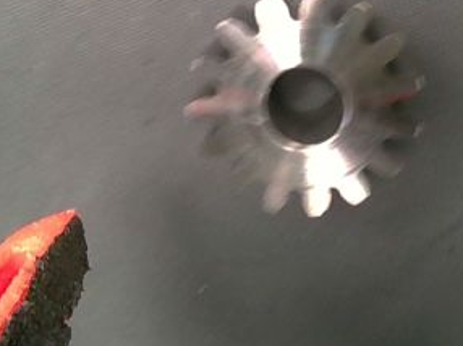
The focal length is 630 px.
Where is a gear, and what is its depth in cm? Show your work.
Position in the image: (301, 105)
Edge pixels: (230, 19), (388, 177)
Size in the image = √((388 − 230)² + (177 − 19)²) = 223 px
Actual size ≈ 4.2 cm
Distance = focal length × actual size / size in the image = 630 × 4.2 / 223 = 11.9 cm
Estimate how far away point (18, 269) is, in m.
0.081
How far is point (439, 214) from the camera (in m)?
0.139
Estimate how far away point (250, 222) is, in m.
0.141
